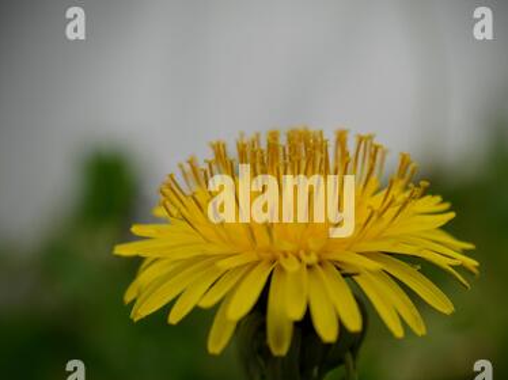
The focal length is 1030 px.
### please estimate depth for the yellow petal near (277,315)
The yellow petal near (277,315) sits about 11.5 cm away.

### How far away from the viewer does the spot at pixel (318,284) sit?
The depth is 11.9 cm.

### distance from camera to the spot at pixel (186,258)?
It's roughly 12.7 cm from the lens.

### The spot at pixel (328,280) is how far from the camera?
Roughly 11.9 cm.

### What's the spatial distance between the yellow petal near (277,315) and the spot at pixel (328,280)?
The distance is about 0.8 cm.

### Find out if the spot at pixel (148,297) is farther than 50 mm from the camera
Yes.

